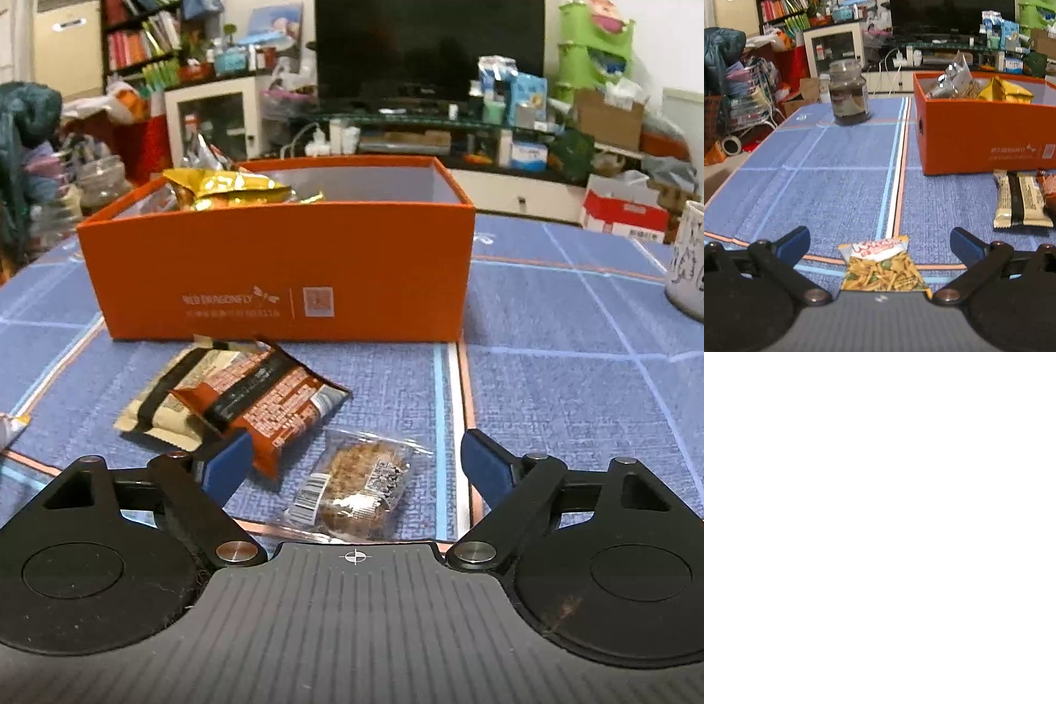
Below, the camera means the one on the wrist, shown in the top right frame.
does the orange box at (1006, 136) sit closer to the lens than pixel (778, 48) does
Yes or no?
Yes.
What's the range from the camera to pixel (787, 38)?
145.7 cm.
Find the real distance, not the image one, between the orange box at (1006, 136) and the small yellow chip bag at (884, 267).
21.3 cm.
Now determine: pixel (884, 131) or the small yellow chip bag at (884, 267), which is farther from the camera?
Pixel (884, 131).
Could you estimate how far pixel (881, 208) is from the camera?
25.8 cm.
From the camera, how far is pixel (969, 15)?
131.8 cm.
